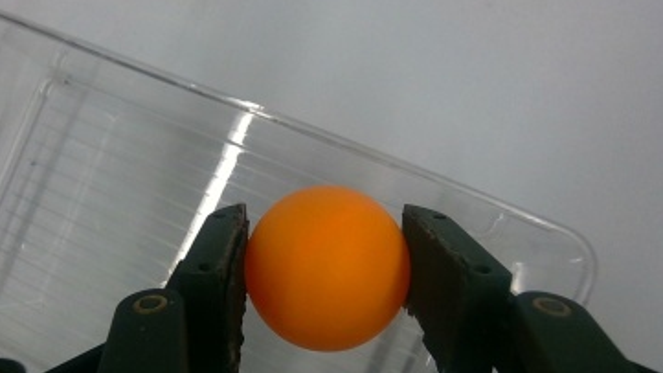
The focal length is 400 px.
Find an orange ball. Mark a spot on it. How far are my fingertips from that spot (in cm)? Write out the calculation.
Where the fingertips would meet: pixel (324, 237), depth ≈ 11.4 cm
Orange ball: pixel (325, 261), depth ≈ 7.5 cm
Forward = object depth − fingertip depth = 7.5 − 11.4 = -3.9 cm
Right of the fingertips ≈ -0.3 cm
Down from the fingertips ≈ 0.2 cm
Straight-line distance = √(forward² + right² + down²) = √((-3.9)² + (-0.3)² + 0.2²) = 3.9 cm
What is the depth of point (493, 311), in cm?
6.5
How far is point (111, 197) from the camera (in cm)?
21.6
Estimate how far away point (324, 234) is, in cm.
7.7
